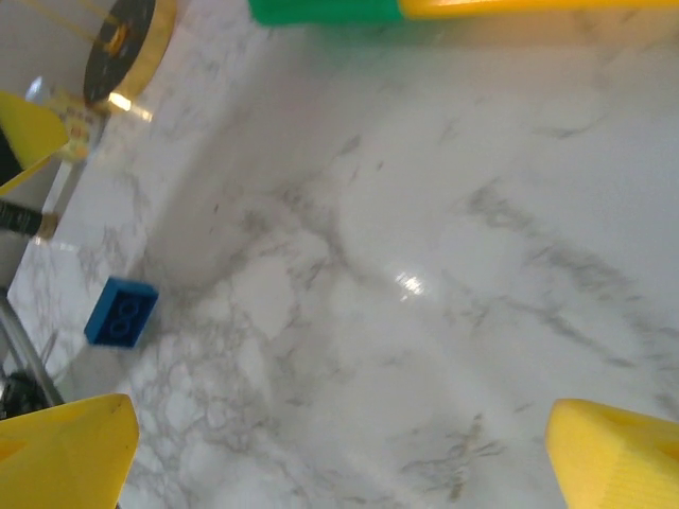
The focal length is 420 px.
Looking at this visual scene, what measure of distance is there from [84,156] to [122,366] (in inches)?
10.86

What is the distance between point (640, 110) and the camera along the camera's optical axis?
150 mm

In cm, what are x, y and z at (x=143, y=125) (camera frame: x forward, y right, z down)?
(40.4, -19.0, -12.9)

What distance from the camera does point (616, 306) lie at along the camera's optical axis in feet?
0.460

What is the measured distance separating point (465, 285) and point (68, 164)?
1.724 feet

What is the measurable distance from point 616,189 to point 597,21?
7.3 cm

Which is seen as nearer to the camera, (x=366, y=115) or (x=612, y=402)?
(x=612, y=402)

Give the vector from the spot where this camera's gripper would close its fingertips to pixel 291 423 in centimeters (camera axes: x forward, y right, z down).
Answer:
(11.8, -2.5, 4.8)

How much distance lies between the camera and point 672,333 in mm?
130

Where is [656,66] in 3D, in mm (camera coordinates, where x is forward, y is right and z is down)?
(150, 115, -70)

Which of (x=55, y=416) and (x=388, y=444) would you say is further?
(x=388, y=444)

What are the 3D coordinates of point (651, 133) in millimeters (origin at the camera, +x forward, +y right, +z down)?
(146, 110, -44)

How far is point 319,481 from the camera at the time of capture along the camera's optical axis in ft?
0.631

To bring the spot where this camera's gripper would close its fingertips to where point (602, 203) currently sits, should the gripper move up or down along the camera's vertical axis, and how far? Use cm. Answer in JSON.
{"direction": "up", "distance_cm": 5.6}

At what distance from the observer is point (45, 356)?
412 millimetres

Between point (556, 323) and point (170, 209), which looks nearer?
point (556, 323)

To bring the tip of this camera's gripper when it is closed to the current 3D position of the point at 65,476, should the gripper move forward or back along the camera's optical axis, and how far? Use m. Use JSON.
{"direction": "back", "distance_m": 0.021}

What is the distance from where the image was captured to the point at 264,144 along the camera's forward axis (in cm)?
28.0

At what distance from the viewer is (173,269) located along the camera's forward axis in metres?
0.310

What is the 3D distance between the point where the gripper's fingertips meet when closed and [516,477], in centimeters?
9.1

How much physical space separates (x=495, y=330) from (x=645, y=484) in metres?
0.098

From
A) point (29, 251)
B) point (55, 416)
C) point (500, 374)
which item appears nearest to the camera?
point (55, 416)

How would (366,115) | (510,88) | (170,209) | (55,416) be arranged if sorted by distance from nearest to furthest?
(55,416) → (510,88) → (366,115) → (170,209)

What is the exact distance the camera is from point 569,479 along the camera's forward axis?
0.086 metres

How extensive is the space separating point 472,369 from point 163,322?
0.740ft

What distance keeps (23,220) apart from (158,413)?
324 millimetres

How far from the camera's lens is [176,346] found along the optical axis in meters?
0.285
